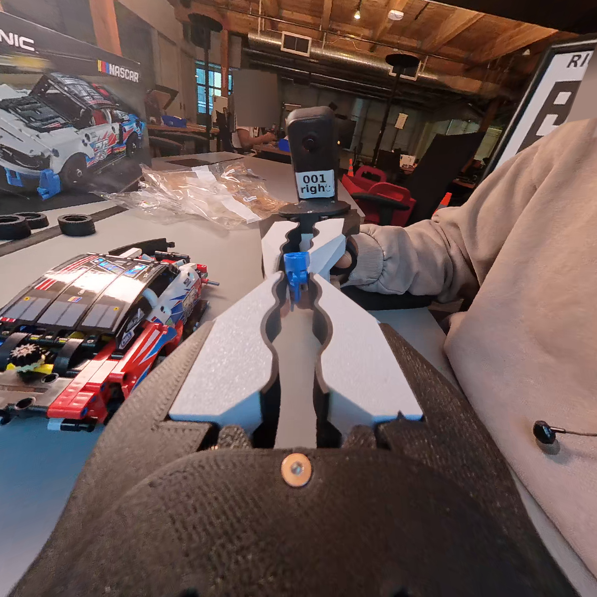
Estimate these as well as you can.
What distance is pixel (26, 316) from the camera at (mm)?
163 millimetres
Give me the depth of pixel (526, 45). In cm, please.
390.2 centimetres
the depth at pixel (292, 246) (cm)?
22.1 centimetres
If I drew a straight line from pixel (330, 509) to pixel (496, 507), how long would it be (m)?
0.033 metres
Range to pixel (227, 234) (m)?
0.507 metres
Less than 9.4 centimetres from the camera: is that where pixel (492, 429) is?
Nope
